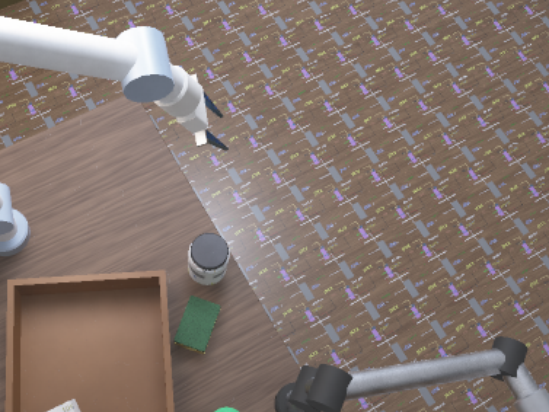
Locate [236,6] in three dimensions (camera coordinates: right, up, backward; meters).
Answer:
(-0.149, 0.777, -2.876)

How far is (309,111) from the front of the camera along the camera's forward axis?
2735 millimetres

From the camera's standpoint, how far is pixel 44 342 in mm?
1386

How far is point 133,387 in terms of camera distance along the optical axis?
4.516ft

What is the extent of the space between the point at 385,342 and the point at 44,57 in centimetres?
176.9

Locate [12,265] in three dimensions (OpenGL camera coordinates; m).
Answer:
(-0.529, -0.120, -1.439)

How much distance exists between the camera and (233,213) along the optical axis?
253.5 cm

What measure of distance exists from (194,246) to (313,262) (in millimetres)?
1150

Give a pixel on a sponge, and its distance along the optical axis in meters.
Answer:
(197, 325), 1.414 meters

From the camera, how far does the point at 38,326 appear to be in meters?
1.396

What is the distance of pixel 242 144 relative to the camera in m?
2.643

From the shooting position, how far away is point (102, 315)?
1423mm

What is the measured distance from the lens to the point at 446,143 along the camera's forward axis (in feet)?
9.049
